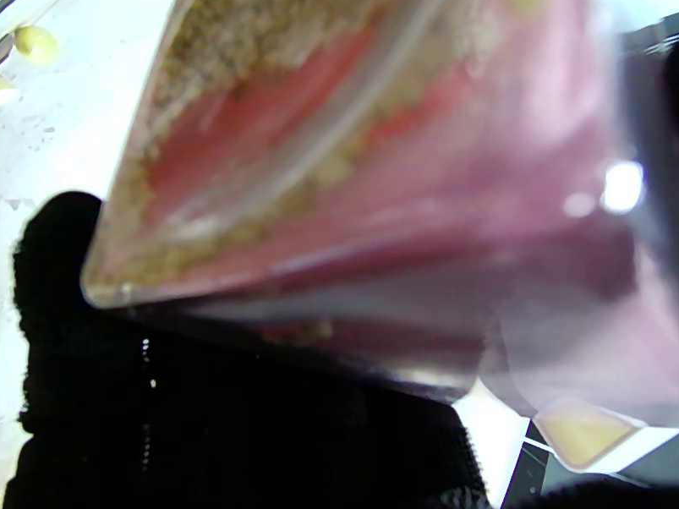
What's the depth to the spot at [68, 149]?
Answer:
50.8 cm
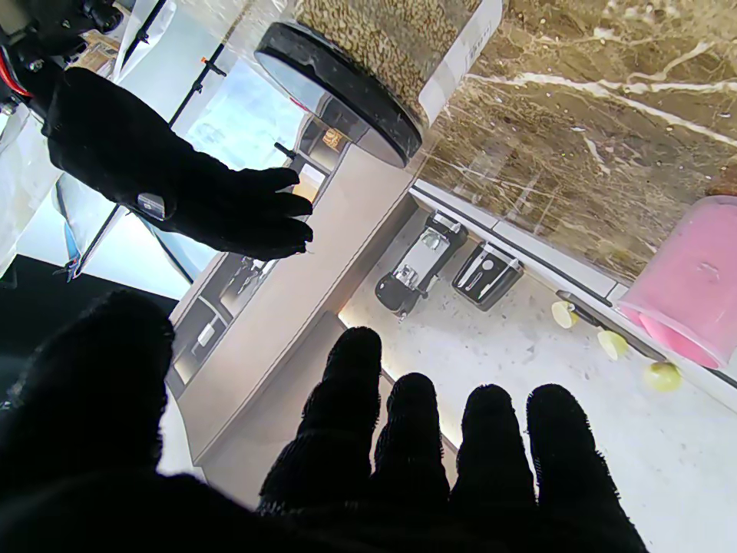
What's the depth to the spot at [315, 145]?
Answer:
107.5 cm
